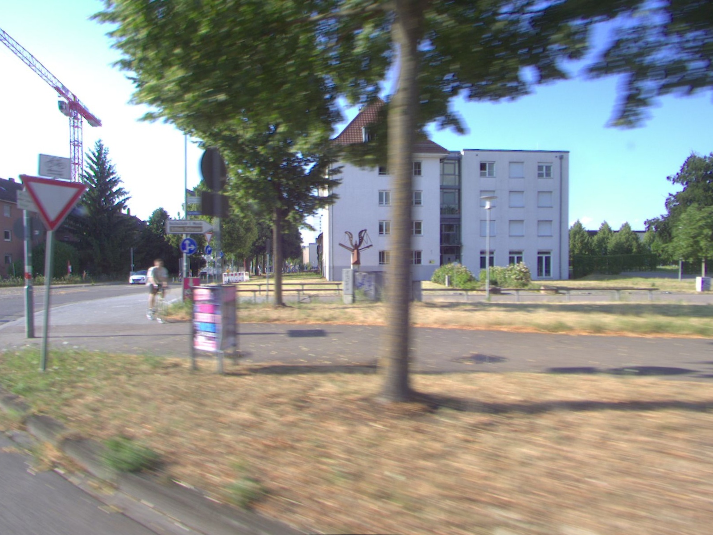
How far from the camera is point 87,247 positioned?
5911cm

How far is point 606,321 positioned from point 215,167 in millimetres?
9559

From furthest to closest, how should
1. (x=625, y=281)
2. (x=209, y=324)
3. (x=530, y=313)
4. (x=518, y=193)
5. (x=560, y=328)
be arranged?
(x=518, y=193) → (x=625, y=281) → (x=530, y=313) → (x=560, y=328) → (x=209, y=324)

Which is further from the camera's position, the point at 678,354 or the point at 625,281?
the point at 625,281

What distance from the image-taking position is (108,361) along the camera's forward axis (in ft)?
22.3

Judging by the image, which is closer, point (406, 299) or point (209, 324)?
point (406, 299)

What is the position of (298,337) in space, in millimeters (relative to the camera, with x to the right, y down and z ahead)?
(-1253, 1442, 9355)

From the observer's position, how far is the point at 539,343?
8128 millimetres

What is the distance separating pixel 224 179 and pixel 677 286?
119 feet

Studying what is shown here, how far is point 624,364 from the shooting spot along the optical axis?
639 cm

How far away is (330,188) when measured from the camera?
15615 mm

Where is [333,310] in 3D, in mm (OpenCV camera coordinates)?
(-773, 1354, 14376)

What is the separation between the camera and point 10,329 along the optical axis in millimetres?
11216

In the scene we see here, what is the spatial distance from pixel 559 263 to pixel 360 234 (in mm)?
20148

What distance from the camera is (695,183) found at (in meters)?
62.2

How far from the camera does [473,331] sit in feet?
31.7

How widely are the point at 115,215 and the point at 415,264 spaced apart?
210 ft

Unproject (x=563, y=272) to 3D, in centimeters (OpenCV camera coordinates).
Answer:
(2013, 48, 4285)

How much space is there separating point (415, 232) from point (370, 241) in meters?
36.6

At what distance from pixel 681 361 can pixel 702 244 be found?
30.4 meters

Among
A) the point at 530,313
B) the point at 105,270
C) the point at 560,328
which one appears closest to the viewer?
the point at 560,328

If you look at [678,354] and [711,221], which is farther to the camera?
[711,221]

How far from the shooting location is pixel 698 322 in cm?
1056
